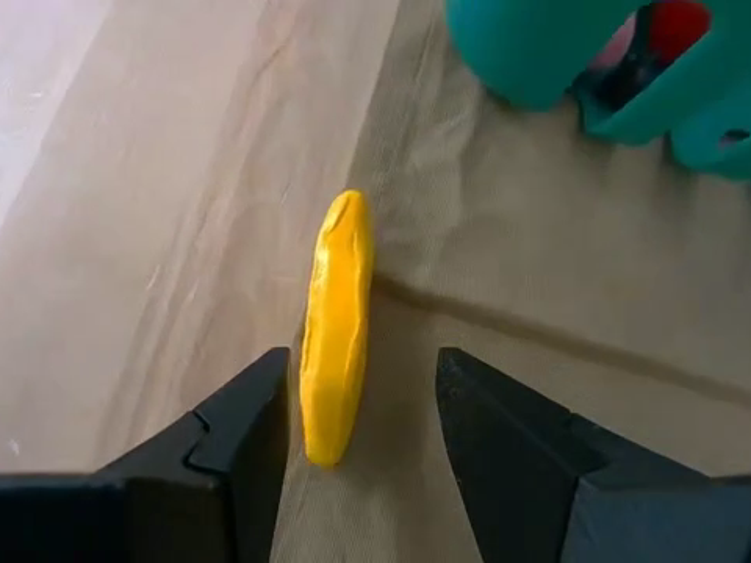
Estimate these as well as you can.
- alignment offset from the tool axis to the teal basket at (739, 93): Right 0.079 m, then up 0.058 m
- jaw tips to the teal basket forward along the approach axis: 0.020 m
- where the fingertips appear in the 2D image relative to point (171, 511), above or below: Above
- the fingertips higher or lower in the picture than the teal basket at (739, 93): Lower
